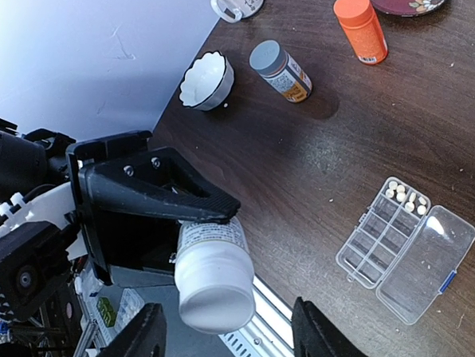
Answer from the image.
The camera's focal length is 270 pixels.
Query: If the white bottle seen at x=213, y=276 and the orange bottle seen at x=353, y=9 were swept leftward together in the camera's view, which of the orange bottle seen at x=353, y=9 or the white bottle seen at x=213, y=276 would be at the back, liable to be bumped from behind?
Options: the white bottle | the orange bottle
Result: the orange bottle
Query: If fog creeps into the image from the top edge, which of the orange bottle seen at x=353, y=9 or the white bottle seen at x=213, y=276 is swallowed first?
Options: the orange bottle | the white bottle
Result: the orange bottle
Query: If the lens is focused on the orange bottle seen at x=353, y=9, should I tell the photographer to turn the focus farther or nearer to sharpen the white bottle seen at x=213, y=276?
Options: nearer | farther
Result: nearer
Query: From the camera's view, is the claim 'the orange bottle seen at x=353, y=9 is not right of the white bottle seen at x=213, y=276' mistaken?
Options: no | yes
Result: yes
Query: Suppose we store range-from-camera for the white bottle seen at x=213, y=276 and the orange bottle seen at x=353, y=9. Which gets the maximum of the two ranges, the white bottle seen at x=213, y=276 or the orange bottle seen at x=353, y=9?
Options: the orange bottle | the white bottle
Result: the orange bottle
